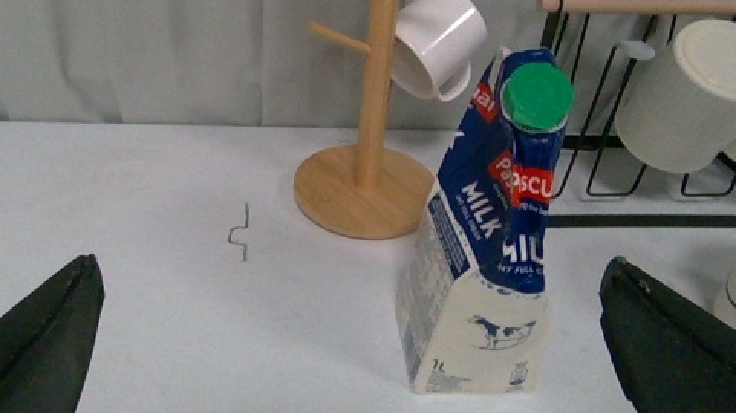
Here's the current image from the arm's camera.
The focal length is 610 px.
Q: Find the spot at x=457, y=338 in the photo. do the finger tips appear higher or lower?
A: higher
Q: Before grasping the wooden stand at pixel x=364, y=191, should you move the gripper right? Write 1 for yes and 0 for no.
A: 1
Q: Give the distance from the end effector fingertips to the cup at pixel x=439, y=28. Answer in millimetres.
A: 391 millimetres
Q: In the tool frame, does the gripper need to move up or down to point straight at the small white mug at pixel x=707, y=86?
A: down
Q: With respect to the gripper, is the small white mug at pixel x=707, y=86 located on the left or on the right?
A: right
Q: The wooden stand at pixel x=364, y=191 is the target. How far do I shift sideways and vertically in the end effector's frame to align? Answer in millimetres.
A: right 61 millimetres and down 236 millimetres
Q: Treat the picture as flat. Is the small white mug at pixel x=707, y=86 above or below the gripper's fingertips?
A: above
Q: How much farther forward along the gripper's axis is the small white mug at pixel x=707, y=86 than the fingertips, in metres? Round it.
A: 0.29 metres
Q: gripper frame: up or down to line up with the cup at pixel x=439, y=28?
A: down
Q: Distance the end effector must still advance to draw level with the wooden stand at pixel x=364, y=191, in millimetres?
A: 351 millimetres
